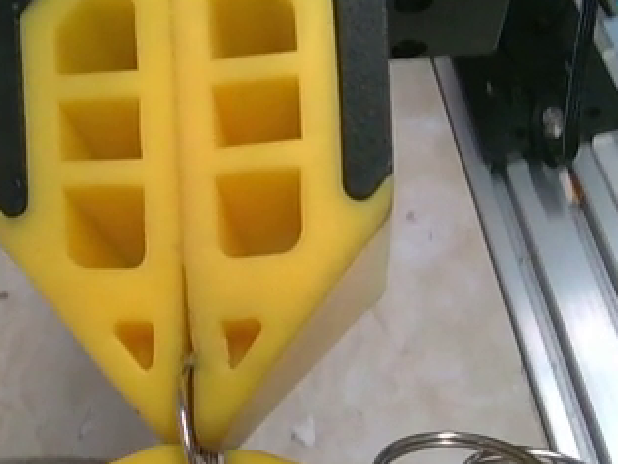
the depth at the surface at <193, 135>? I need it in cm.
9.3 centimeters.

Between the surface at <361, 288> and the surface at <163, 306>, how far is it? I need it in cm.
2.6 centimeters.

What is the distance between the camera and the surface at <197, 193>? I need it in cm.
9.3 centimeters.

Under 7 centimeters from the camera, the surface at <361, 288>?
No.

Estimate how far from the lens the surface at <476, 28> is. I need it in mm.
148 millimeters.

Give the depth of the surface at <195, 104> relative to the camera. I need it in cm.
9.3 centimeters.

